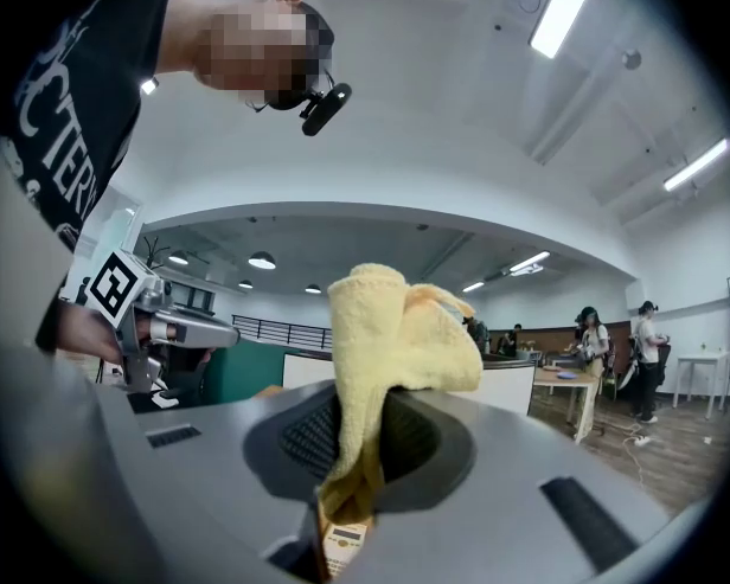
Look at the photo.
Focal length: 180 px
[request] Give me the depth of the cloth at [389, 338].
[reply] Approximately 10 cm.
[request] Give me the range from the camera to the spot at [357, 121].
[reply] Approximately 136 cm.
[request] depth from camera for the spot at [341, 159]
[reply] Approximately 132 cm.
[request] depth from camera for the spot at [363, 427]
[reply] Approximately 9 cm.
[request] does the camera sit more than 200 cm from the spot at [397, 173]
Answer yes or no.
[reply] No.
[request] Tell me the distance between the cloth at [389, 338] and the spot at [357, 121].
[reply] Approximately 213 cm.
